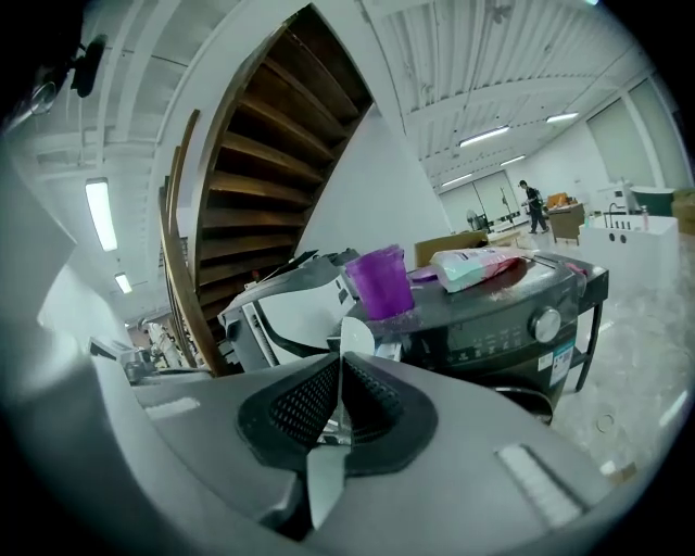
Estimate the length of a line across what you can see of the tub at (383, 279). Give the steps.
Real span ≈ 13.1 cm
Opposite edges: (357, 292), (406, 277)
Apparent span = √((406 - 357)² + (292 - 277)²) = 51 px
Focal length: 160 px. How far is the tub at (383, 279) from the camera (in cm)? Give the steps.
Depth = focal length · real span / apparent span = 160 · 13.1 / 51 = 41.1 cm
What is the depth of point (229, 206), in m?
1.136
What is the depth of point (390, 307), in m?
0.397
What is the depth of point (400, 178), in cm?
155.4
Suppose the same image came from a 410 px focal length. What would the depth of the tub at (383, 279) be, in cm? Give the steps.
Depth = focal length · real span / apparent span = 410 · 13.1 / 51 = 105.3 cm
